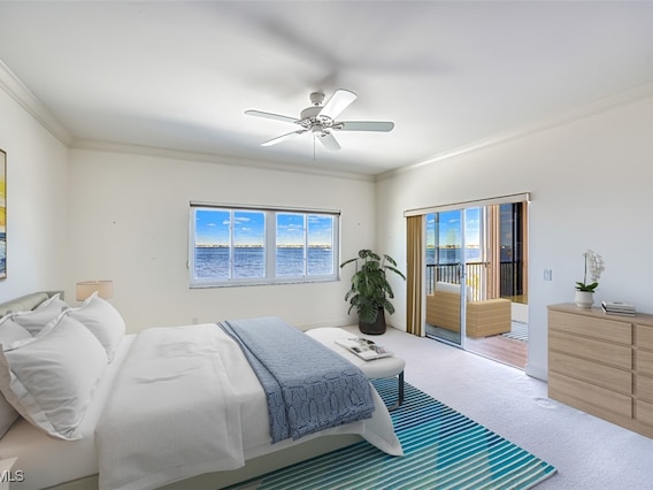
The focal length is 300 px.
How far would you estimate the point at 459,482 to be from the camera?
1.82 metres

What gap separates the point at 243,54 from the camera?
2.01 metres

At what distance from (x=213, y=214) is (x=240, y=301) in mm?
1372

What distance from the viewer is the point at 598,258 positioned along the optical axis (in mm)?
2785

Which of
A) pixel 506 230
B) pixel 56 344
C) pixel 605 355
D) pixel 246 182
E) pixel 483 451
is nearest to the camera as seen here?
pixel 56 344

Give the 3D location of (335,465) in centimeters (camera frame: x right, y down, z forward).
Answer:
(5, 143, 194)

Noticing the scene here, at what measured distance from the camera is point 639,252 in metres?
2.63

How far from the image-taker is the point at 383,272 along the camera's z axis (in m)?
4.98

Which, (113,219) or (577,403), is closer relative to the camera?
(577,403)

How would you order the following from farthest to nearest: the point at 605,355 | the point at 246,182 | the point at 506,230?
the point at 506,230 > the point at 246,182 > the point at 605,355

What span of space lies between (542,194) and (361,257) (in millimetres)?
2590

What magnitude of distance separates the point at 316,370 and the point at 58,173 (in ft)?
11.7

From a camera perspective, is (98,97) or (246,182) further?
(246,182)

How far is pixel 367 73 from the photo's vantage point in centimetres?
226

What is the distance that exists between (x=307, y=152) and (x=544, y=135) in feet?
8.86

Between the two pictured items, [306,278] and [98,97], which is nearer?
[98,97]

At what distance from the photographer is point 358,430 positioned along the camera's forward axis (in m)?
1.98

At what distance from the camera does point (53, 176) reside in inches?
121

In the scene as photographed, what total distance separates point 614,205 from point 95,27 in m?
4.16

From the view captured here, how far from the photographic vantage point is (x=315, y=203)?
5.00 m

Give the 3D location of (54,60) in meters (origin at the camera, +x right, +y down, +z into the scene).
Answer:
(-1.92, -1.30, 2.01)

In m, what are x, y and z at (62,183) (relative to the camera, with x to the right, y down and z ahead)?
(-3.08, -0.72, 3.33)

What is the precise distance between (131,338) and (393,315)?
12.9 ft
